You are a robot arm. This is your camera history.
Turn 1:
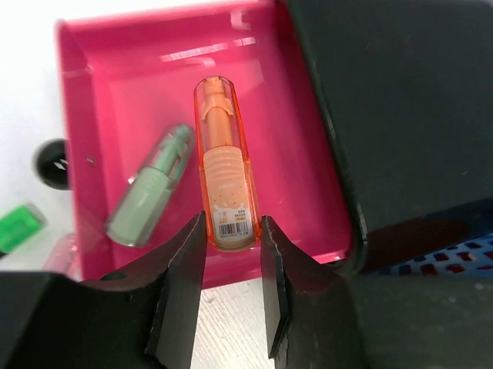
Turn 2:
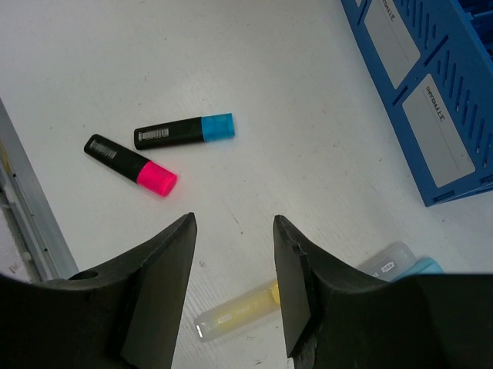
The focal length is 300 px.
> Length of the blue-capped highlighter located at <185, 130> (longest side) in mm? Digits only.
105
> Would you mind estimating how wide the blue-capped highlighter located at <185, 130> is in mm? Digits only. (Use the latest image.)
25
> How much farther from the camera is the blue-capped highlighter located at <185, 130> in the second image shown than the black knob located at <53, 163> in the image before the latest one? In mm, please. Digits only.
145
